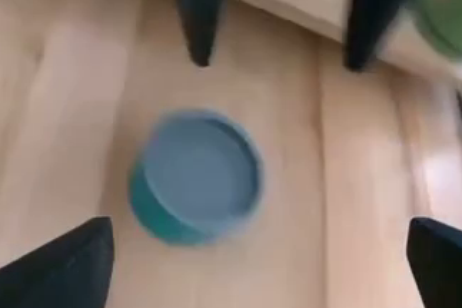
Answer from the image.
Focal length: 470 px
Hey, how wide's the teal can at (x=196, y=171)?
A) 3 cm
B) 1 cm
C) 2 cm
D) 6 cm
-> D) 6 cm
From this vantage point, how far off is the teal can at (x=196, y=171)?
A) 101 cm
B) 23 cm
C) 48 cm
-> B) 23 cm
